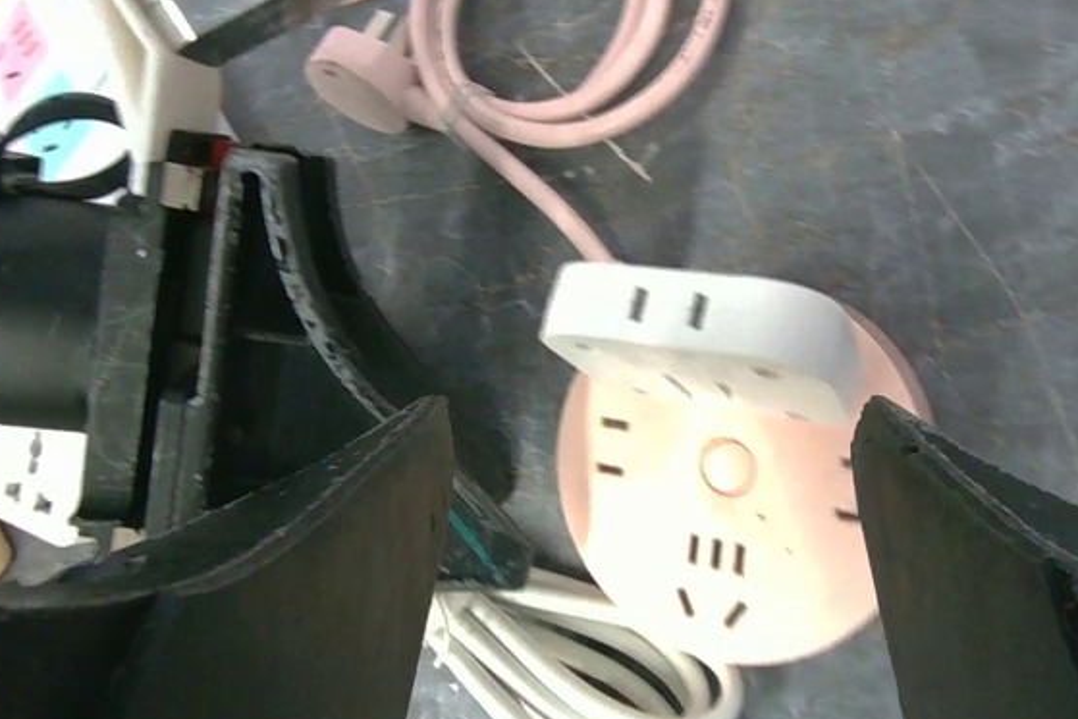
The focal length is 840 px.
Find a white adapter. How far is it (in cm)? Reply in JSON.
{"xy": [718, 340], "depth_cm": 16.3}
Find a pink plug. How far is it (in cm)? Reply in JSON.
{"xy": [361, 66], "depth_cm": 26.2}
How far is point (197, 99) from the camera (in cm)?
19.3
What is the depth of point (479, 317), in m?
0.28
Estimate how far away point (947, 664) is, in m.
0.10
